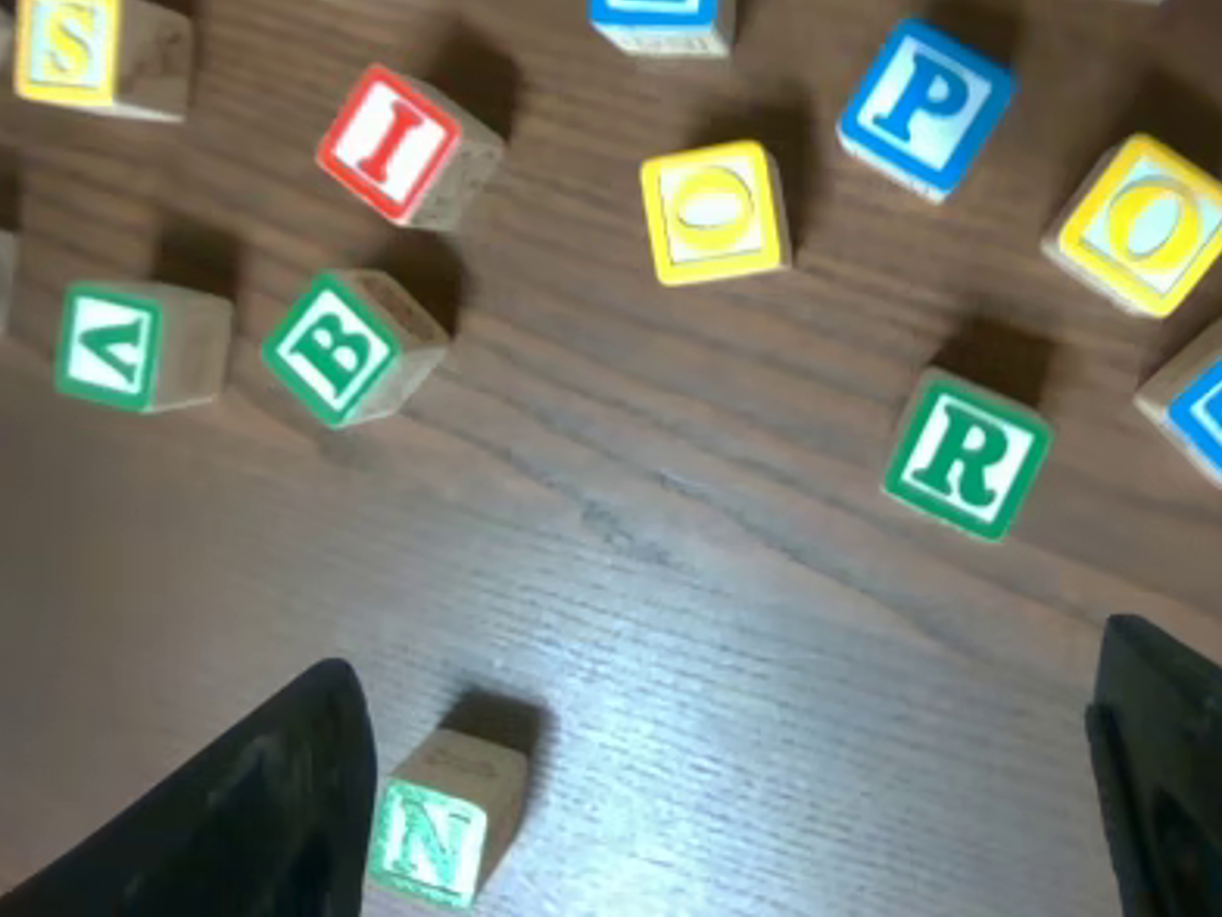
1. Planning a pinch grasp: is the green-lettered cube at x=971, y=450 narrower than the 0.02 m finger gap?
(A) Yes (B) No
B
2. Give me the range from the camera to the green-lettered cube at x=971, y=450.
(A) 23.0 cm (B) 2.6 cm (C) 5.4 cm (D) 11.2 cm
A
